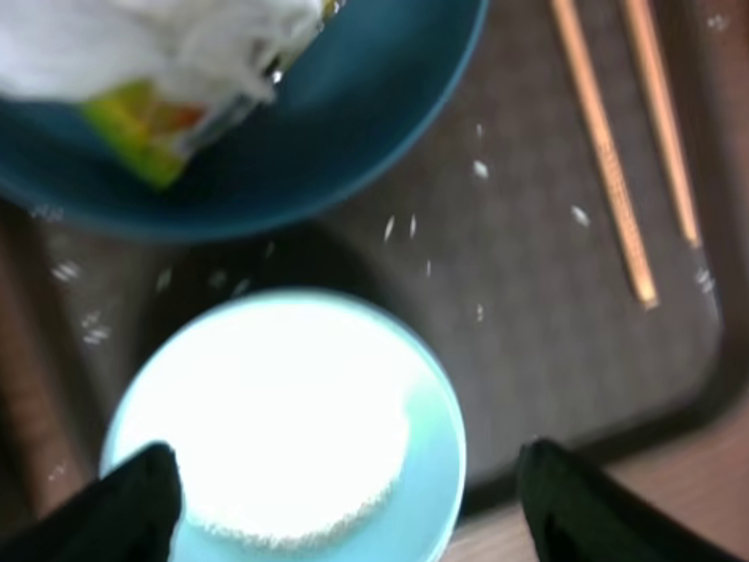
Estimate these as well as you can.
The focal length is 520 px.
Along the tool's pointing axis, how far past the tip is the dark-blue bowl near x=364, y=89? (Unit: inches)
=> 5.4 in
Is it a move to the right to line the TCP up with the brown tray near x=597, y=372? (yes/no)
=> yes
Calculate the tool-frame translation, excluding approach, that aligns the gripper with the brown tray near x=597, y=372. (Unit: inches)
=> right 4.5 in, down 2.6 in
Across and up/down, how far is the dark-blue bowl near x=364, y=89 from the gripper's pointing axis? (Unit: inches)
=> right 0.3 in, up 2.1 in
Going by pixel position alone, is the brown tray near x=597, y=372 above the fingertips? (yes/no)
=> yes
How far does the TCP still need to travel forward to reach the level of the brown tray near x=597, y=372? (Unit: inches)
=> 4.8 in
